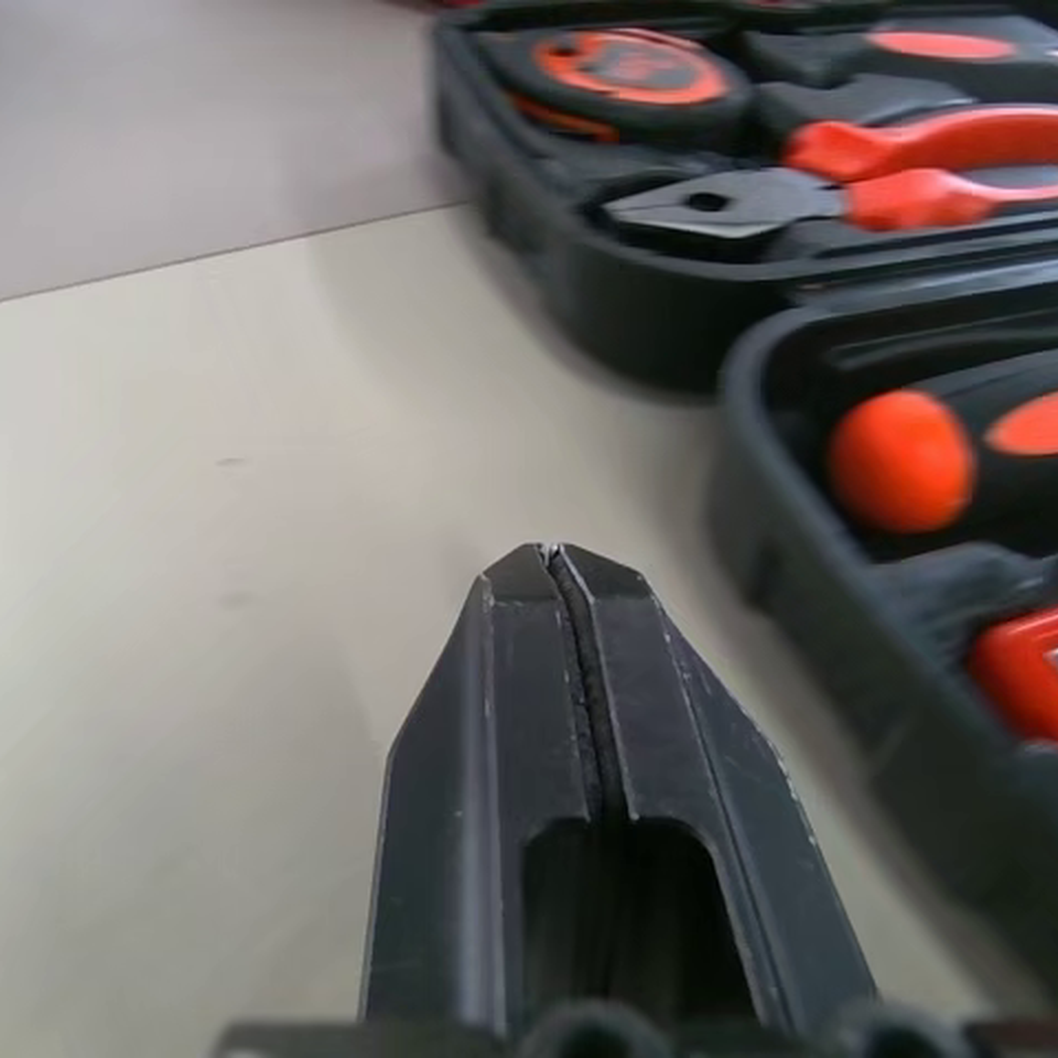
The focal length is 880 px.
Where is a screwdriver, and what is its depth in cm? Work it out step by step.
Position in the image: (959, 450)
Edge pixels: (994, 365), (1027, 509)
Size in the image = sqrt((1027 - 994)^2 + (509 - 365)^2) = 148 px
True size: about 2.3 cm
Distance = focal length * true size / size in the image = 880 * 2.3 / 148 = 13.7 cm
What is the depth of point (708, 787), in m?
0.061
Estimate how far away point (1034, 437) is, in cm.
13.0
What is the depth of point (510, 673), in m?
0.068
